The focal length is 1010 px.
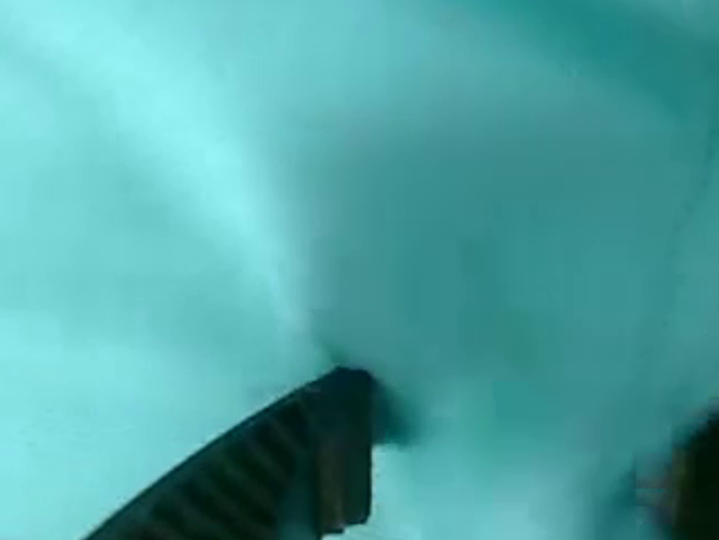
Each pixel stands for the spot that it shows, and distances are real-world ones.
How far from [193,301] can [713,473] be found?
0.068 metres

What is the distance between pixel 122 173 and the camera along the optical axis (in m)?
0.129

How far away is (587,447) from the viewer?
0.413 feet

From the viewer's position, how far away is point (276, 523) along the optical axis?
0.104 m

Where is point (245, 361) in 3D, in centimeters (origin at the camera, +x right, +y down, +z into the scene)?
(-1.5, 1.2, 13.7)

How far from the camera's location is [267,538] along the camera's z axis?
0.101 meters

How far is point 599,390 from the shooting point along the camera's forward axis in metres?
0.125

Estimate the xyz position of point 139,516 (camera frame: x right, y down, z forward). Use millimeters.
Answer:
(-21, 24, 102)

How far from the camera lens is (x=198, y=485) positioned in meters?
0.107

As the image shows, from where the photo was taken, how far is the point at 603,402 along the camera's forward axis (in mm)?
125

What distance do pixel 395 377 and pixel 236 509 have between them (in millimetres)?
34

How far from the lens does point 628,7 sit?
0.348 ft
